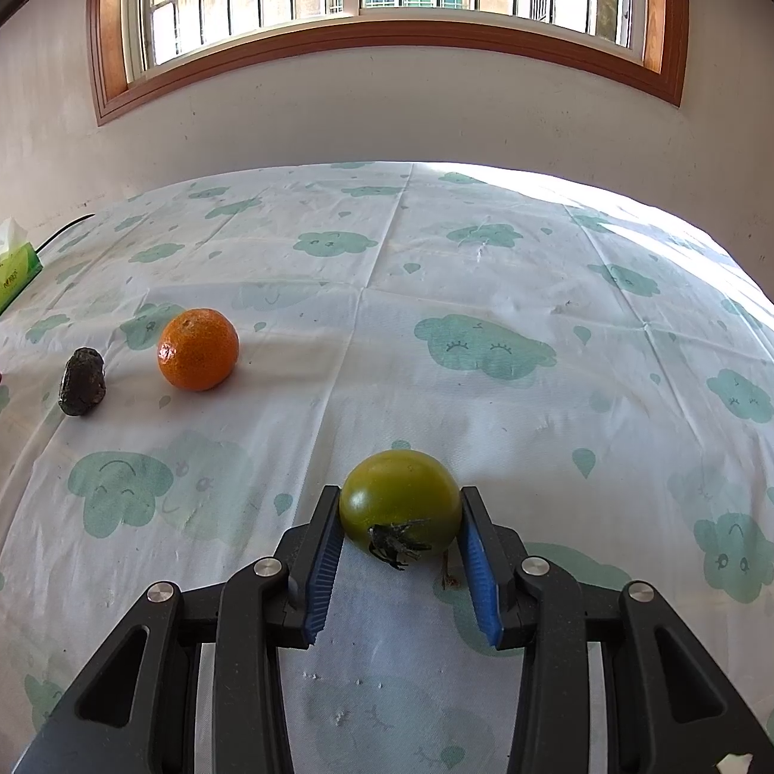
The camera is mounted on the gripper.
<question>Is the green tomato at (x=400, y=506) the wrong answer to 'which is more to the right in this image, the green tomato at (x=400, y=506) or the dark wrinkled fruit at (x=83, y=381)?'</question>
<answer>no</answer>
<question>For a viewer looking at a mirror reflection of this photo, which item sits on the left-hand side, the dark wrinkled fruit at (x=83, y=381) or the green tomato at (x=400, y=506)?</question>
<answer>the green tomato</answer>
